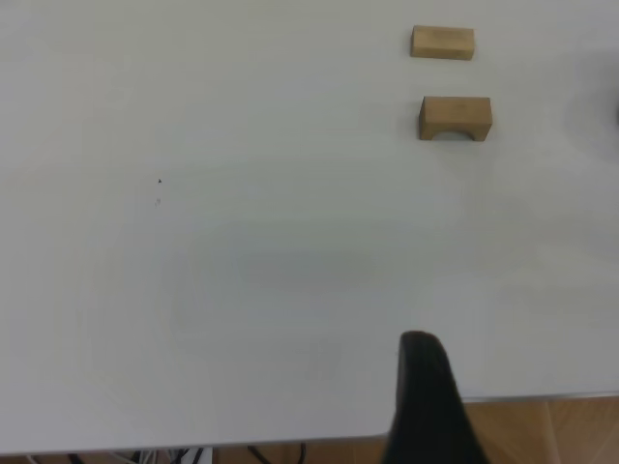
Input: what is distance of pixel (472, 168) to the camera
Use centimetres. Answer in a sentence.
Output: The range from the camera to pixel (472, 168) is 54 cm.
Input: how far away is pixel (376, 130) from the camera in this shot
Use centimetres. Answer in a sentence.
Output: From the viewpoint of this photo, pixel (376, 130) is 56 cm away.
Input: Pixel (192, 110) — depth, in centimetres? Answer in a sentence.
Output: From the lens, pixel (192, 110) is about 57 cm away.
